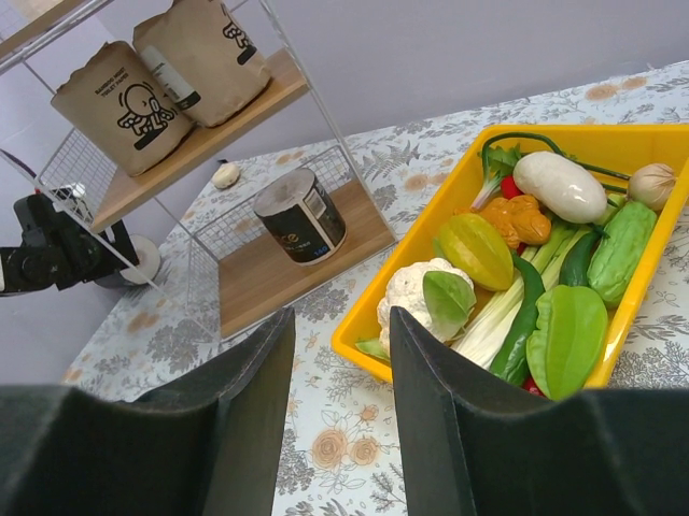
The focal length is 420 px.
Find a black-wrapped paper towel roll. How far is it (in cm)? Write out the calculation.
Location: (295, 209)
Edge pixels: (276, 180), (327, 257)
Span in the image = √((327 - 276)² + (257 - 180)²) = 92 px
Actual span ≈ 13.2 cm
Depth = focal length × actual span / span in the image = 420 × 13.2 / 92 = 60.3 cm
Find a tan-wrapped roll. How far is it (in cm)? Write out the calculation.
Location: (111, 99)
Edge pixels: (92, 142), (154, 80)
Span in the image = √((154 - 92)² + (142 - 80)²) = 88 px
Actual span ≈ 9.9 cm
Depth = focal length × actual span / span in the image = 420 × 9.9 / 88 = 47.2 cm
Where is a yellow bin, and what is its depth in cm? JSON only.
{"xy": [614, 147], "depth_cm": 47.1}
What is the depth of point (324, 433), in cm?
45.3
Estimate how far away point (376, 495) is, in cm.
38.7
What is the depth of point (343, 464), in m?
0.42
